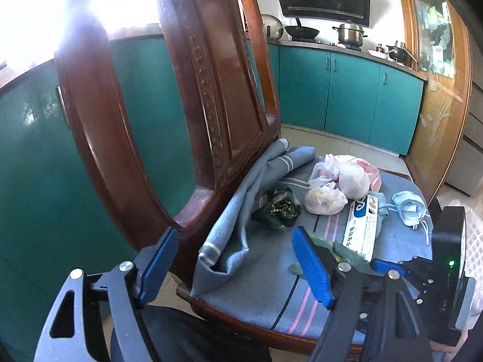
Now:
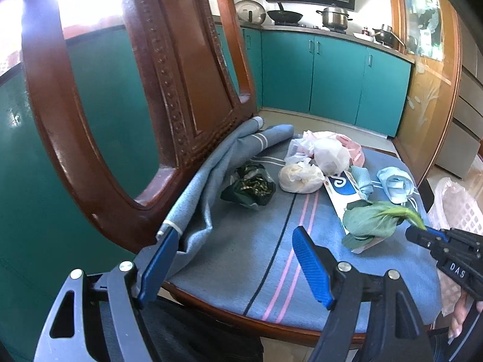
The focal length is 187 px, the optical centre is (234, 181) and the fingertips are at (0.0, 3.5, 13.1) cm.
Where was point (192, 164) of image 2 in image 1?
[227, 187]
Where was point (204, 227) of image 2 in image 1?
[240, 249]
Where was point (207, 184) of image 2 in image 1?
[242, 207]
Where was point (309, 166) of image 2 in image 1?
[334, 190]
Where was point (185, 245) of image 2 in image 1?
[223, 265]
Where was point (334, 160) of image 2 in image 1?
[356, 186]
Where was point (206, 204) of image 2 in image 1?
[242, 227]
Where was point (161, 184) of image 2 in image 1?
[199, 206]
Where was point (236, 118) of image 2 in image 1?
[264, 140]
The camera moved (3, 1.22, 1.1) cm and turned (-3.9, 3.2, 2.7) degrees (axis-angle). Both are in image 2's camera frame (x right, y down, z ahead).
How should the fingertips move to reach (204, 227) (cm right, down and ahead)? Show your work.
Match in image 1: (240, 249)
Lens distortion: too large to triangulate
Depth ≈ 18.6 cm
Right of the camera ≈ -3.1 cm
Down from the camera ≈ 4.7 cm
Offset = (right, down, depth) − fingertips = (-3.1, 4.7, 18.6) − (0.0, 3.5, 13.1) = (-3.1, 1.2, 5.5) cm
Would closing now pinch that exact spot? no
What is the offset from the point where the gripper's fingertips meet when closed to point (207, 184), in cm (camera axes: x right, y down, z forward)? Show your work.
Match in image 1: (242, 207)
Lens distortion: small
With the camera's turn undone = (242, 207) rotated by (3.9, -3.2, -2.7) degrees = (232, 194)
Parallax in x = 232 − 207 = 25 px
Pixels from centre = 232 − 234 = -2 px
Depth = (focal length × move right − pixels from centre × move ahead) ÷ parallax = (187 × 3 − (-2) × 1.1) ÷ 25 = (561 − (-2.2)) ÷ 25 = 563.2 ÷ 25 = 22.5 cm
Right of the camera = (x − centre x) × depth ÷ focal length = (207 − 234) × 22.5 ÷ 187 = -3.2 cm
Down from the camera = (y − centre y) × depth ÷ focal length = (184 − 181) × 22.5 ÷ 187 = 0.4 cm
Offset = (right, down, depth) − fingertips = (-3.2, 0.4, 22.5) − (0.0, 3.5, 13.1) = (-3.2, -3.1, 9.4) cm
Would closing now pinch that exact spot? no
